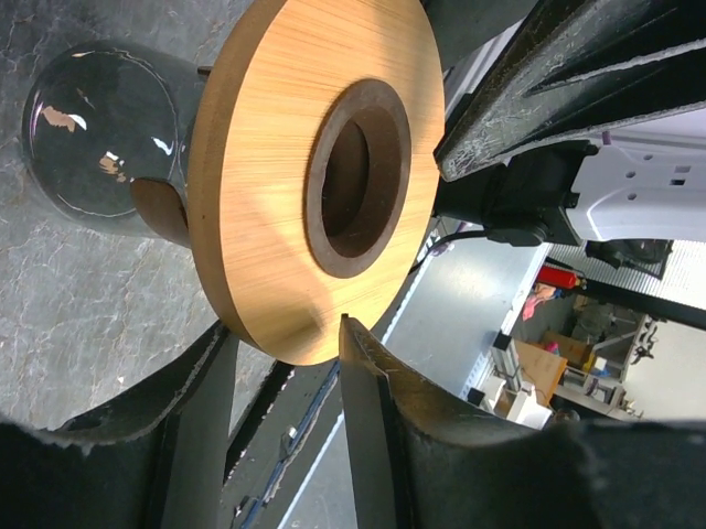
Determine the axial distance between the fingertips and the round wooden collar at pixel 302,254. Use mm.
8 mm
